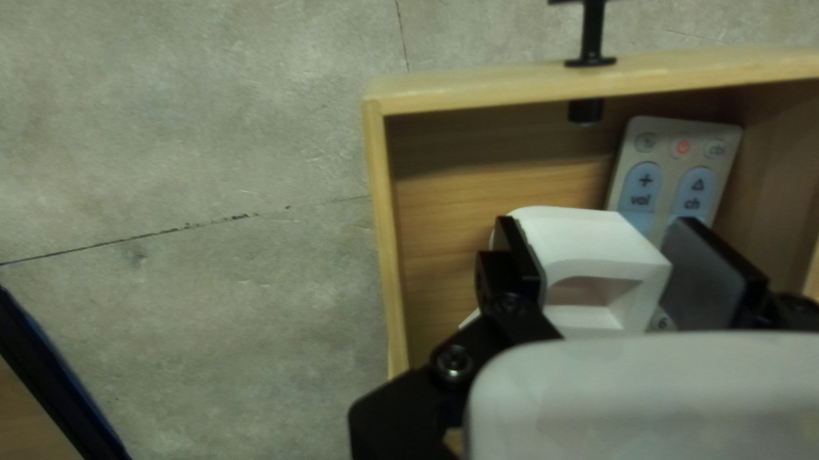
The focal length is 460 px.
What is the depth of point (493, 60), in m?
0.27
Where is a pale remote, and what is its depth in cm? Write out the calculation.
Location: (675, 160)
Edge pixels: (616, 163), (721, 193)
Apparent span = √((721 − 616)² + (193 − 163)²) = 109 px
Real span ≈ 4.7 cm
Distance from the camera = focal length × real span / apparent span = 460 × 4.7 / 109 = 19.8 cm
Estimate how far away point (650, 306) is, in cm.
15.7
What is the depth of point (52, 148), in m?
0.28
